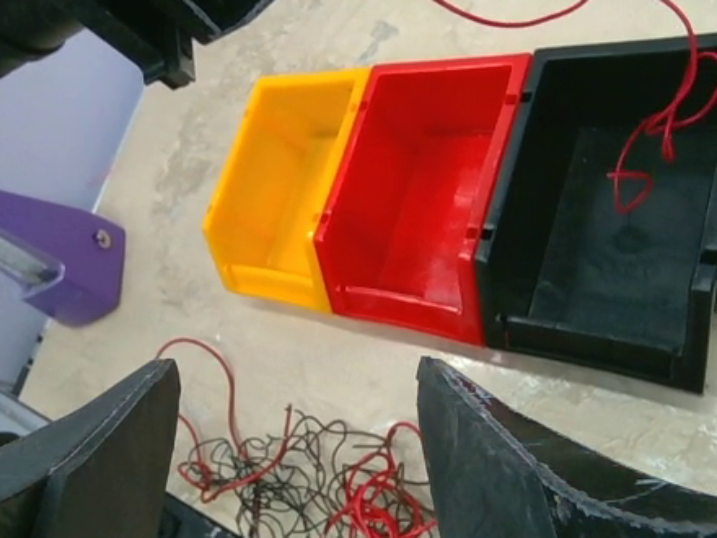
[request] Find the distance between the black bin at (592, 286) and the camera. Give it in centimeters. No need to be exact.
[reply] approximately 40 cm
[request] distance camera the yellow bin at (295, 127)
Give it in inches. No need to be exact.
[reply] approximately 22 in
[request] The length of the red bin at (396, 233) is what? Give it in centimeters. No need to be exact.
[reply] approximately 18 cm
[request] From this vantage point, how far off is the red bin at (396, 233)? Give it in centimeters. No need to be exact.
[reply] approximately 50 cm
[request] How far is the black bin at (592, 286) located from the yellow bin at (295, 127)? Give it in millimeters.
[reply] approximately 290 mm
